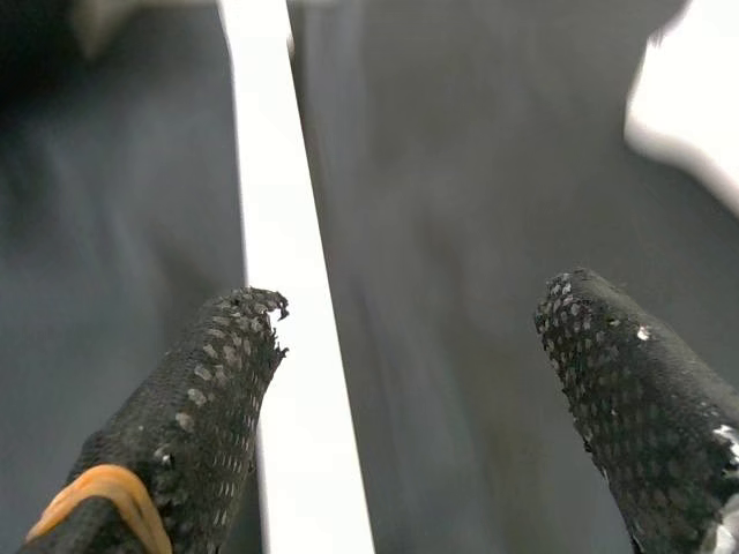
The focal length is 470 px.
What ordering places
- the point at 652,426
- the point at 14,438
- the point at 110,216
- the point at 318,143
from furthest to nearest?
the point at 318,143 → the point at 110,216 → the point at 14,438 → the point at 652,426

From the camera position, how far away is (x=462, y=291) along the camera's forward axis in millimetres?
187

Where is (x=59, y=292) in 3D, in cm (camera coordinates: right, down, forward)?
(-12.3, 0.9, 18.1)

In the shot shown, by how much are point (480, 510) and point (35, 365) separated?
153 mm

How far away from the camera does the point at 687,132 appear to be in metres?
0.23

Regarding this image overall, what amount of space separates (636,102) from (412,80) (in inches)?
5.53

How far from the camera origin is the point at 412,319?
0.578 feet

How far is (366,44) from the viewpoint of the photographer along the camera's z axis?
356 mm

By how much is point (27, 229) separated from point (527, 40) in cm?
36.0

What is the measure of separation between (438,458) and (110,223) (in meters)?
0.17

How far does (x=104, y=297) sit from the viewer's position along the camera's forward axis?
7.09 inches

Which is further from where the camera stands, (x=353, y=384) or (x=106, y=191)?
(x=106, y=191)

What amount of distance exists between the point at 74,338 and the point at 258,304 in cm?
11.8

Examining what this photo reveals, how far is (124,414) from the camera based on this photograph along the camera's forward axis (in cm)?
6.1

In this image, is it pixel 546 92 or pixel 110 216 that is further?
pixel 546 92

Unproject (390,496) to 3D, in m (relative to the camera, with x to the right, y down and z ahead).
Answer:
(0.005, 0.064, 0.131)

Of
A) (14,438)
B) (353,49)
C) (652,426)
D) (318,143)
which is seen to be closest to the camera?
(652,426)

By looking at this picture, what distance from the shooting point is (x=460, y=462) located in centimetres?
13.8

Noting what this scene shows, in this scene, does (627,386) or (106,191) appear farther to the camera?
(106,191)

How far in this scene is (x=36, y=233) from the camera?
0.20 metres

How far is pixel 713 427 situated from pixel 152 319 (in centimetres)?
17.0

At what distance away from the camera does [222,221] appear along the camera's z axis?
21.4 cm

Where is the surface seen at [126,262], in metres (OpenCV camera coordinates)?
(-0.103, -0.003, 0.193)
